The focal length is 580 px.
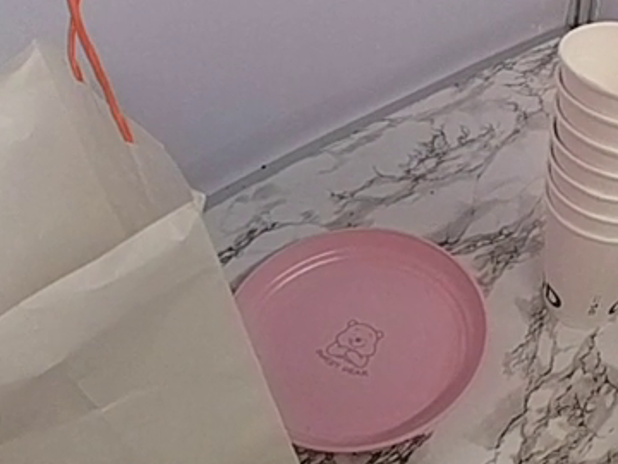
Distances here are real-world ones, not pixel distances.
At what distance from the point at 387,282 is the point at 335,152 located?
0.198 meters

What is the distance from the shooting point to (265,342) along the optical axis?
1.437 feet

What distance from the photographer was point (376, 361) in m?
0.413

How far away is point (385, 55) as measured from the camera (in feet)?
2.110

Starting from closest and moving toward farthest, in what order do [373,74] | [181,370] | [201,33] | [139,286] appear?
[139,286] → [181,370] → [201,33] → [373,74]

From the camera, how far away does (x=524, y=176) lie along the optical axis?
53.6 cm

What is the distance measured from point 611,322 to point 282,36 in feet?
1.324

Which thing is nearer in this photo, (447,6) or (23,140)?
(23,140)

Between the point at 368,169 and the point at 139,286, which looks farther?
the point at 368,169

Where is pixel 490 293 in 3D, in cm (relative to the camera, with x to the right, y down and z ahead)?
(14.4, 4.8, 44.5)

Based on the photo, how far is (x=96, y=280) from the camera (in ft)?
0.468

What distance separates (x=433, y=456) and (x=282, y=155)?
0.380 metres

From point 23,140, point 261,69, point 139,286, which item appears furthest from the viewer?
point 261,69

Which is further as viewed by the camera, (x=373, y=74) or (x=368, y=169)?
(x=373, y=74)

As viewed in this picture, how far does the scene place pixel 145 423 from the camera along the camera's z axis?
0.179 metres

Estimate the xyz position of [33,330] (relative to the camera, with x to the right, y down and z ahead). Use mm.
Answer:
(-72, 24, 137)

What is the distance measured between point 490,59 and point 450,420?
0.505 metres

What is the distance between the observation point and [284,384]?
1.348 ft

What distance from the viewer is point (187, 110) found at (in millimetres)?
550

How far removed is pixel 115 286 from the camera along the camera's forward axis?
0.146 metres

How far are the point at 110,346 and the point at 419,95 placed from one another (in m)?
0.574

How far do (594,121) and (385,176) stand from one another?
0.302m

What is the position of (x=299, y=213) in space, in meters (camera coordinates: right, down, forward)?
(-0.009, -0.017, 0.551)
